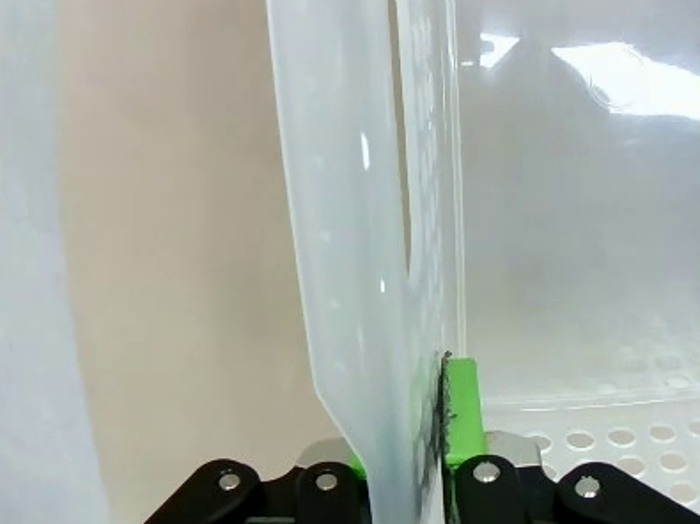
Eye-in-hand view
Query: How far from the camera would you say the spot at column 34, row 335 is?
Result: 140.0 centimetres
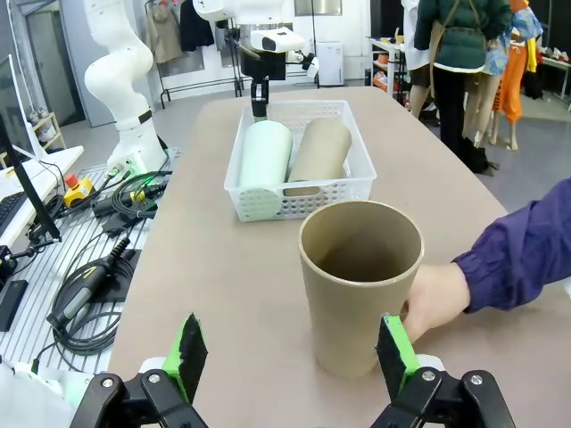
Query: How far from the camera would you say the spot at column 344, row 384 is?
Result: 28.7 centimetres
